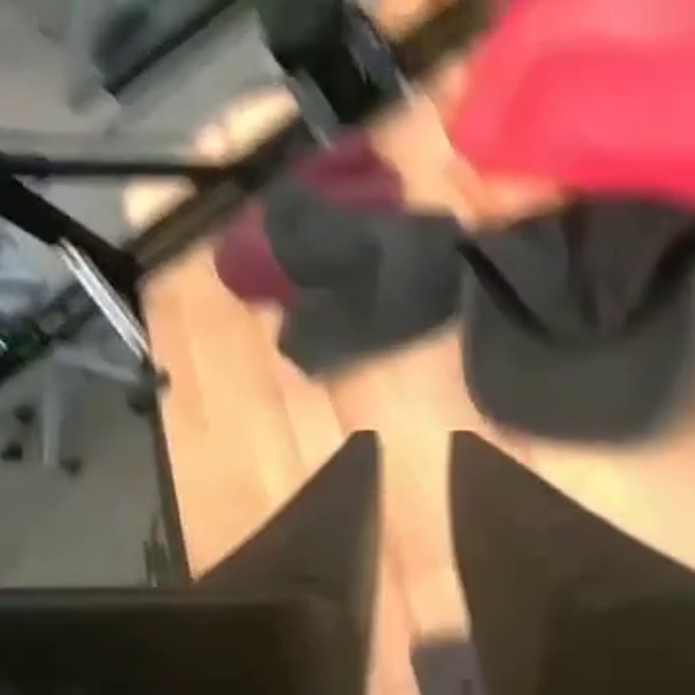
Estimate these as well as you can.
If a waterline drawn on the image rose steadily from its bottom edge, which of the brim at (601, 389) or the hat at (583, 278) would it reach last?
The hat.
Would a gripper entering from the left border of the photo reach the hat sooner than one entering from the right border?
No.
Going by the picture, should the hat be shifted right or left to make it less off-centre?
Left.
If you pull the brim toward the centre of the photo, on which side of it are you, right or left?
Left.
